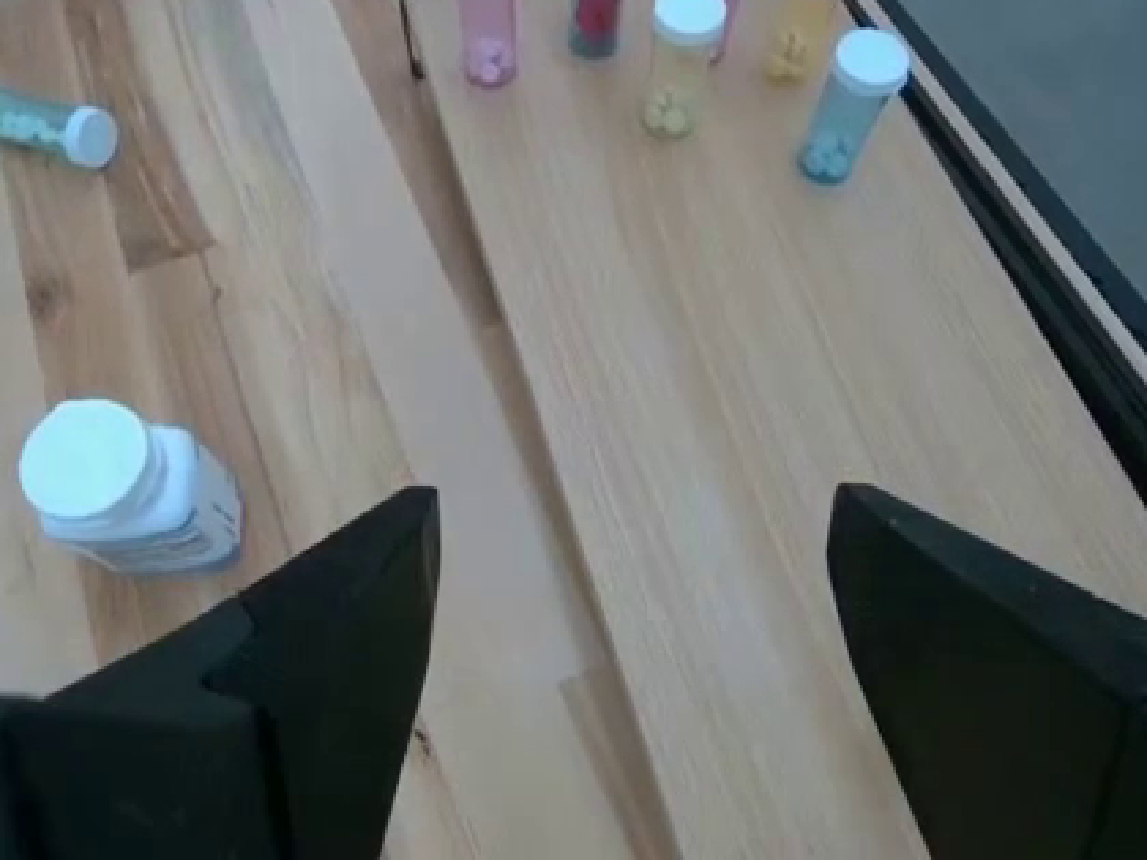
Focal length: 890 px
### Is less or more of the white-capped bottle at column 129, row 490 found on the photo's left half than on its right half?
More.

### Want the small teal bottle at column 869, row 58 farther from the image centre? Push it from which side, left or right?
Left.

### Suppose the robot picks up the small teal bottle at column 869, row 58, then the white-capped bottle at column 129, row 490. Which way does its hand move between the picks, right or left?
Left.

